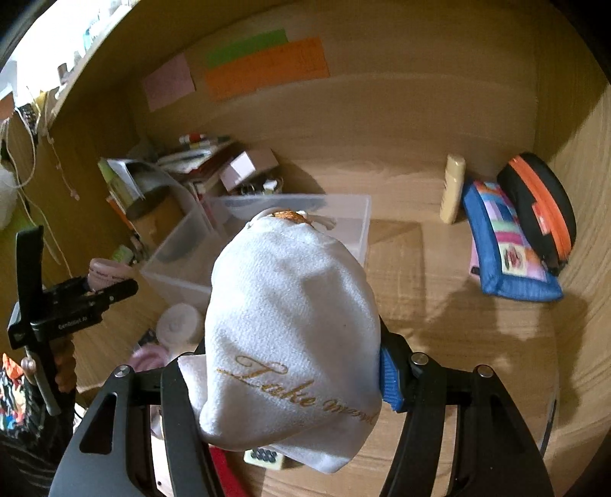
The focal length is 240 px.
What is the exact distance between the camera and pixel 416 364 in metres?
0.071

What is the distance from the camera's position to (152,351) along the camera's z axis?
0.225 metres

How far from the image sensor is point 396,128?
0.281 meters

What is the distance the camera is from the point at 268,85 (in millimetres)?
290

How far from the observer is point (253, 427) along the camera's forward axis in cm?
5.5

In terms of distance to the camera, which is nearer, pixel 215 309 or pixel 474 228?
pixel 215 309

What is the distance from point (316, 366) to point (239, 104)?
0.398m

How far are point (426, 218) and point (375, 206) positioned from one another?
0.086 m

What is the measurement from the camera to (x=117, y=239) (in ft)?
1.362

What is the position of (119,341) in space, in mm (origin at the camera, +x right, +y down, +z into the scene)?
(-286, 136, 273)

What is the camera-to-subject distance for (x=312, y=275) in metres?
0.082

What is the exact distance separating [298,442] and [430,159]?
365 millimetres

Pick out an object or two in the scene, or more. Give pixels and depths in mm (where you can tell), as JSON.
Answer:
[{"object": "cream tube", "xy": [452, 187], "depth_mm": 259}, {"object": "container", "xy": [185, 255], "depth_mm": 317}, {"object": "blue pouch", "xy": [507, 248]}, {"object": "orange-zip case", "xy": [542, 207]}, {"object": "white drawstring pouch", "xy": [291, 328], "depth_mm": 70}]

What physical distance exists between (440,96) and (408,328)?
0.972ft

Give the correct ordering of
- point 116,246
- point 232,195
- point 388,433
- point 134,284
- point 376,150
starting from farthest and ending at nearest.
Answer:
1. point 116,246
2. point 232,195
3. point 376,150
4. point 134,284
5. point 388,433

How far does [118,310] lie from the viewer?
32.3cm

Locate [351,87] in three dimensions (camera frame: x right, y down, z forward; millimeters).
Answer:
(69, -230, 260)

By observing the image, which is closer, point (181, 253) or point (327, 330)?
point (327, 330)
